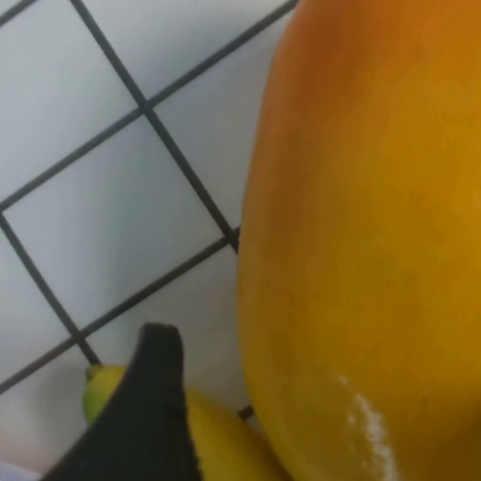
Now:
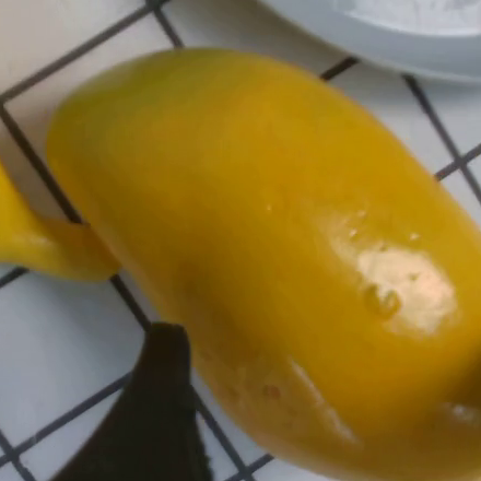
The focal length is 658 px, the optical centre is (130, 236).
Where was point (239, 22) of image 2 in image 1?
out of view
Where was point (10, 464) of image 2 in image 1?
out of view
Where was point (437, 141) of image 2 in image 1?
out of view
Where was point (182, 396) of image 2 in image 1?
on the gripper
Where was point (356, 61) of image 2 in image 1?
out of view
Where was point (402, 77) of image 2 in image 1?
out of view
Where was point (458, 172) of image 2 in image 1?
out of view
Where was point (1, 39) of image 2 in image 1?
out of view
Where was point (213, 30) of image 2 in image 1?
out of view
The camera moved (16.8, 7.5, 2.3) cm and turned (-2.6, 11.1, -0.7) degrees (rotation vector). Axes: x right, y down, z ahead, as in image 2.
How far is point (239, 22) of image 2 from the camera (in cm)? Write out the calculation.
Same point in image 1: out of view, so can't triangulate
Depth by eye ≈ 20.5 cm
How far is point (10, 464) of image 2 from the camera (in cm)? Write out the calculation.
Same point in image 1: out of view, so can't triangulate
Depth by eye ≈ 21.0 cm
